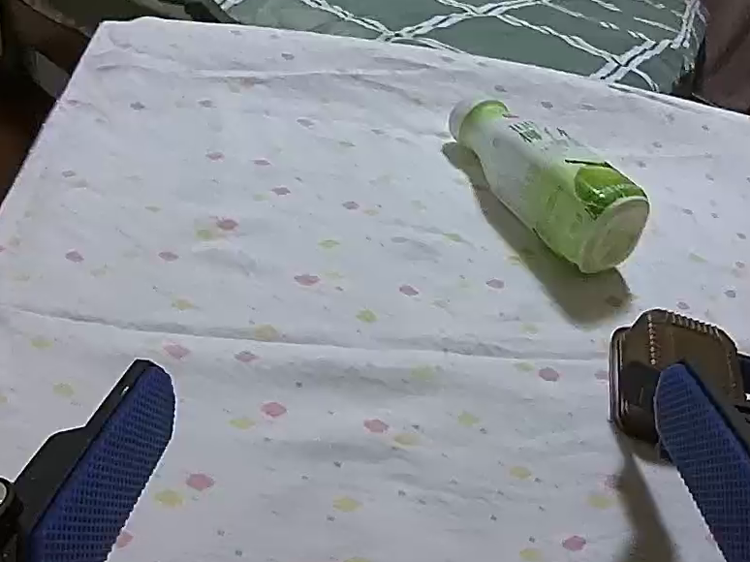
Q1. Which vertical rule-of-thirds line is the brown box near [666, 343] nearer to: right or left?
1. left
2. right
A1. 2.

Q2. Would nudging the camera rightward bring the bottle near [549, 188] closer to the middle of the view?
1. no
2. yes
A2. 2.

